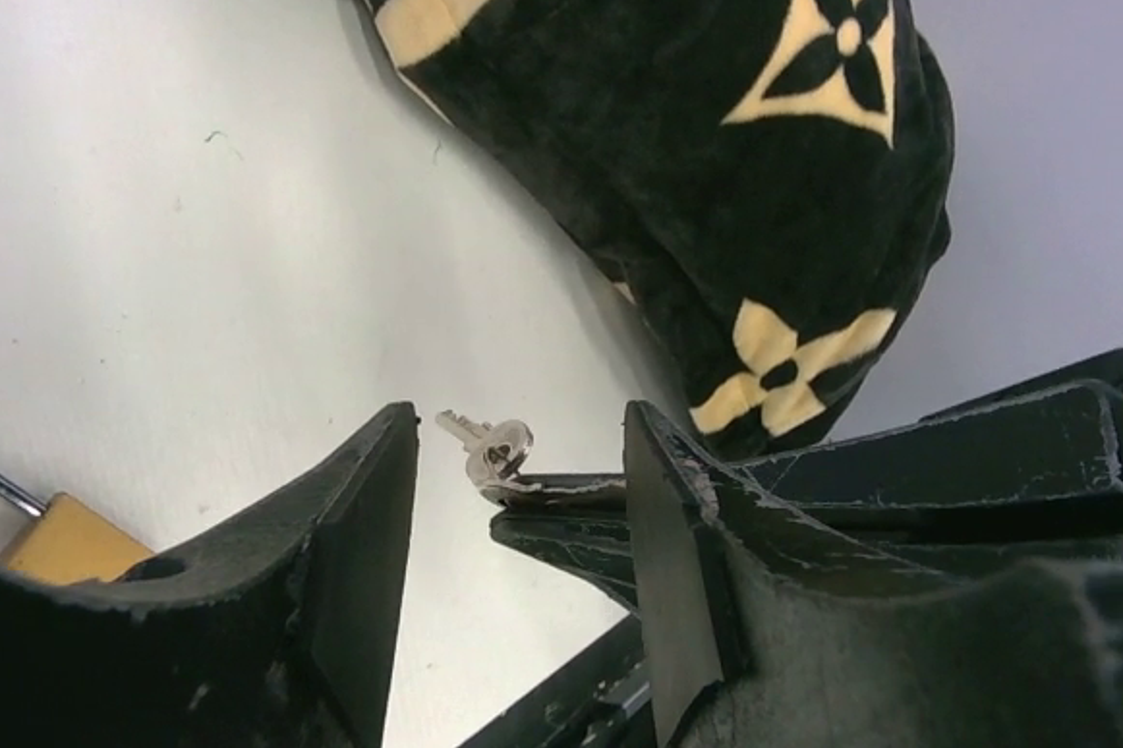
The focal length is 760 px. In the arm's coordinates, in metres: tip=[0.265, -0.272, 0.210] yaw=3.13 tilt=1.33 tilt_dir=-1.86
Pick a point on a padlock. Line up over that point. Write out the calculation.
Padlock: pixel (68, 546)
Going straight down, the gripper lands at: (118, 491)
Gap right in the image ≈ -0.019 m
Gap up in the image ≈ -0.019 m
Image right, in the arm's axes = (cos(yaw), sin(yaw)) = (cos(3.13), sin(3.13)) = (-1.000, 0.012)
Image up, in the arm's axes = (-sin(yaw), cos(yaw)) = (-0.012, -1.000)
Move = gap right · image right + gap up · image up = -0.019 · (-1.000, 0.012) + (-0.019) · (-0.012, -1.000) = (0.019, 0.019) m
Goal = tip + move = (0.265, -0.272) + (0.019, 0.019) = (0.284, -0.253) m
Length of the move = √(0.019² + 0.019²) = 0.027 m
Lined up before moving (within 0.02 m)? 0.027 ≥ 0.02, so no
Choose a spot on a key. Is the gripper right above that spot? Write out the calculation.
Key: pixel (499, 449)
Going straight down, the gripper lands at: (118, 491)
Gap right in the image ≈ 0.025 m
Gap up in the image ≈ 0.000 m
Image right, in the arm's axes = (cos(yaw), sin(yaw)) = (cos(3.13), sin(3.13)) = (-1.000, 0.012)
Image up, in the arm's axes = (-sin(yaw), cos(yaw)) = (-0.012, -1.000)
Move = gap right · image right + gap up · image up = 0.025 · (-1.000, 0.012) + 0.000 · (-0.012, -1.000) = (-0.025, 0.000) m
Goal = tip + move = (0.265, -0.272) + (-0.025, 0.000) = (0.240, -0.272) m
Length of the move = √((-0.025)² + 0.000²) = 0.025 m
Lined up (within 0.02 m)? 0.025 ≥ 0.02, so no
